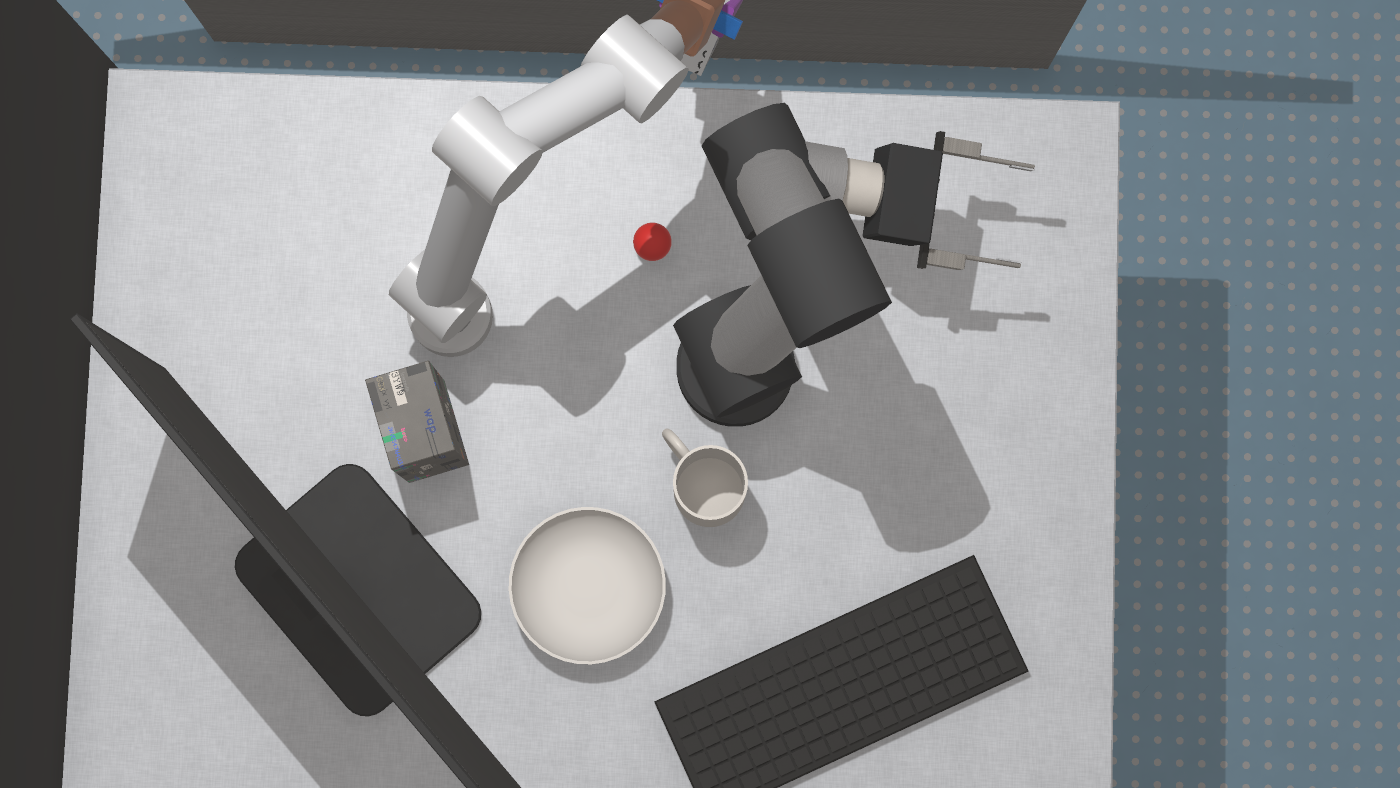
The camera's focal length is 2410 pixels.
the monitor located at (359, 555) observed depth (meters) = 2.45
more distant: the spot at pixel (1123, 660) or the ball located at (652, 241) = spot at pixel (1123, 660)
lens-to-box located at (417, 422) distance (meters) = 2.32
